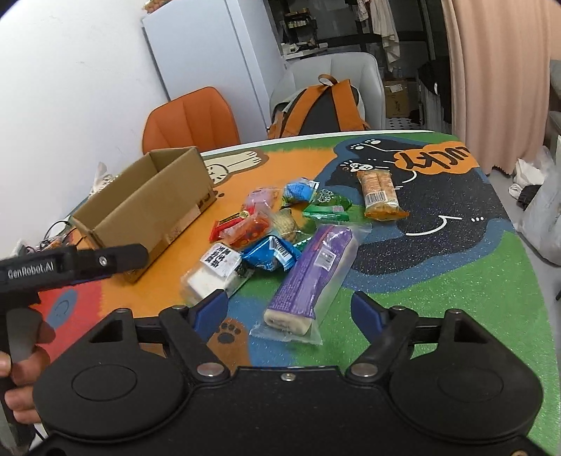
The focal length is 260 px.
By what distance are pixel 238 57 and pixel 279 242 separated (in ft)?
3.652

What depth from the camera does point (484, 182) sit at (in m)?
0.297

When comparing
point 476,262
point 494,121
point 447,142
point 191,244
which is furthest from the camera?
point 494,121

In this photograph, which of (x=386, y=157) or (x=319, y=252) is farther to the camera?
(x=386, y=157)

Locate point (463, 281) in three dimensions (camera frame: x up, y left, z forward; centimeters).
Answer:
(-4.7, -16.3, 20.2)

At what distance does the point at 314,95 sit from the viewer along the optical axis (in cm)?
81.8

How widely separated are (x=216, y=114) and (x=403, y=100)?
7.181 ft

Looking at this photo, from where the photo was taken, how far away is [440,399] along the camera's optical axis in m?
0.041

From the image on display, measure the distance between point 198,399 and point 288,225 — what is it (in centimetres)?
25.6

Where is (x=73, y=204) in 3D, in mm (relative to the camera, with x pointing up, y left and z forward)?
(104, 835, 765)

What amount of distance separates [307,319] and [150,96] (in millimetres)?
1378

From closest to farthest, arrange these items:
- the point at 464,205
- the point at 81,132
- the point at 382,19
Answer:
the point at 464,205 < the point at 81,132 < the point at 382,19

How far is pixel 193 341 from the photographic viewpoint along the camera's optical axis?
69mm

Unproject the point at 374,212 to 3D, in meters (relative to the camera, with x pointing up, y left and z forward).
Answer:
(0.021, -0.097, 0.282)

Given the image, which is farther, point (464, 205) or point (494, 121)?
point (494, 121)

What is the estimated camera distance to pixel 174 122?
3.655 ft

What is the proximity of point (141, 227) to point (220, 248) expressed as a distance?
0.417ft

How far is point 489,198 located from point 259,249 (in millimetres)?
303

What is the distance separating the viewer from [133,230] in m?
0.299

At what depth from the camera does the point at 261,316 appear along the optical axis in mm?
234

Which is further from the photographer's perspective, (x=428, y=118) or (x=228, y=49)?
(x=428, y=118)

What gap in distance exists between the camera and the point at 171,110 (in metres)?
1.104

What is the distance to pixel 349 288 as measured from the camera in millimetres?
235
